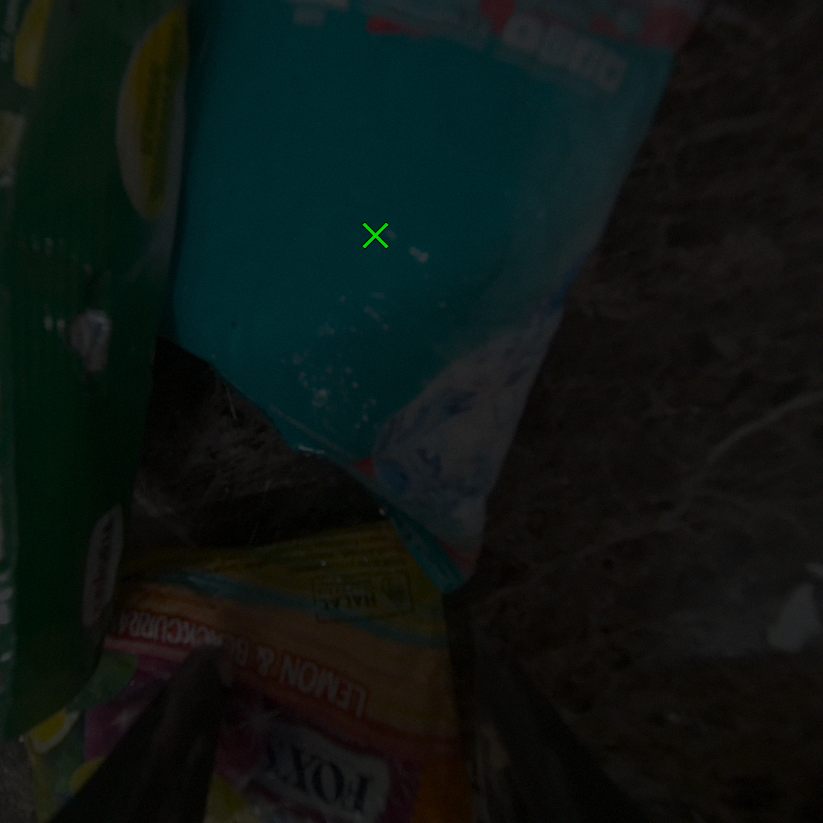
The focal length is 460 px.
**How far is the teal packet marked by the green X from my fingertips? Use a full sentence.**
The distance from the fingertips to the teal packet marked by the green X is 7.9 centimetres.

